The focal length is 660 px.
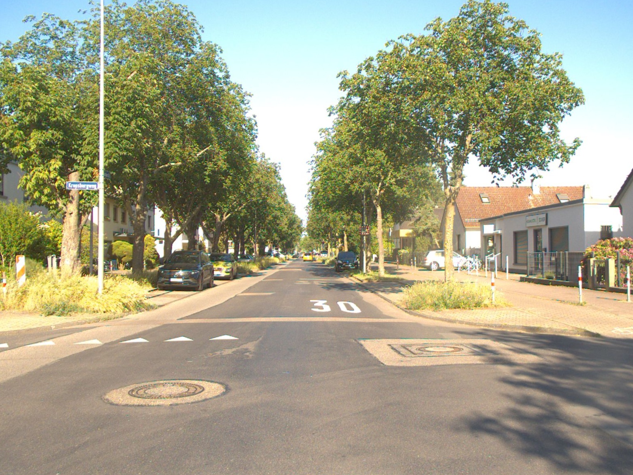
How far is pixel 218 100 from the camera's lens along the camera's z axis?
30.5 meters

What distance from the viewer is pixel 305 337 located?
1158 cm

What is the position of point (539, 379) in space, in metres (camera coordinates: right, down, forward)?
(2.62, 1.58, 7.62)

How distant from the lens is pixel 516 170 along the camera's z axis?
65.0 ft

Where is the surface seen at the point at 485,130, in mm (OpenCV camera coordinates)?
(4395, -2667, 16976)

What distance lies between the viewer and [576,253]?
85.4 ft

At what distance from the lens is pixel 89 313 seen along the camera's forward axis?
16315 mm

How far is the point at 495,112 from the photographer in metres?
18.9

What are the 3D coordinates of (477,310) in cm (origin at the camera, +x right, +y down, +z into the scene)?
(403, 173, 1628)

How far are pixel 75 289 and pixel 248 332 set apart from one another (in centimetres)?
678

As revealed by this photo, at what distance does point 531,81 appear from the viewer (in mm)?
18850

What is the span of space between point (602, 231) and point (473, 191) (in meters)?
25.5

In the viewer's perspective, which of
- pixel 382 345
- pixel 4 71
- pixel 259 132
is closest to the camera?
pixel 382 345

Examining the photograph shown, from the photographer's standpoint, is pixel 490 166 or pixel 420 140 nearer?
pixel 420 140

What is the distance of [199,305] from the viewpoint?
64.5 ft

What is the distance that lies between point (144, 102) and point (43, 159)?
3551 mm

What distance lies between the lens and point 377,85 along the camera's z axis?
1856 cm

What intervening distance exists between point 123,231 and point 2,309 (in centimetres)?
4404

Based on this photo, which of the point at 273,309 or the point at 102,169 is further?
the point at 102,169

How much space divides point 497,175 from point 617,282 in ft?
17.3

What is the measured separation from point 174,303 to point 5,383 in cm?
1316

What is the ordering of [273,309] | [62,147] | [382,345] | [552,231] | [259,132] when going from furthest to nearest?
[259,132] → [552,231] → [62,147] → [273,309] → [382,345]

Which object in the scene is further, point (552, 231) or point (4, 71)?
point (552, 231)
